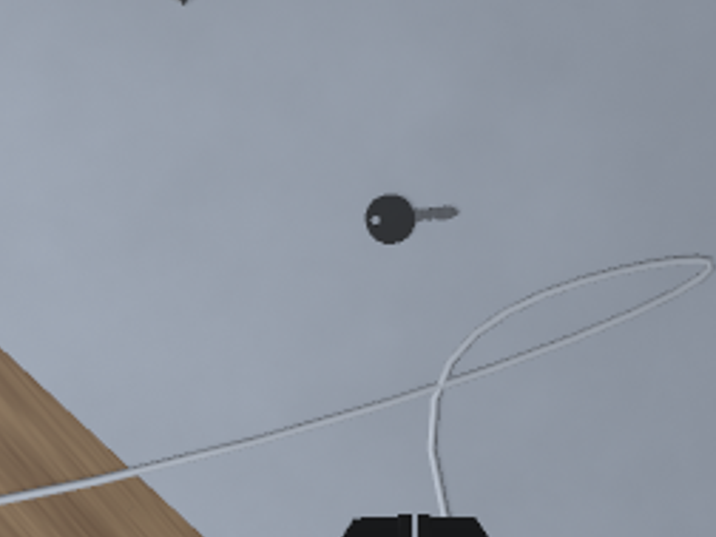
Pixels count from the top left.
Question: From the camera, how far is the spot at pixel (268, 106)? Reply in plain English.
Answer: The depth is 40.9 centimeters.

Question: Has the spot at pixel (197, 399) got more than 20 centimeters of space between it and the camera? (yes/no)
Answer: Yes.

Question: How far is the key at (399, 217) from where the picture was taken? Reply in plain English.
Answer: 41.4 centimeters, roughly.

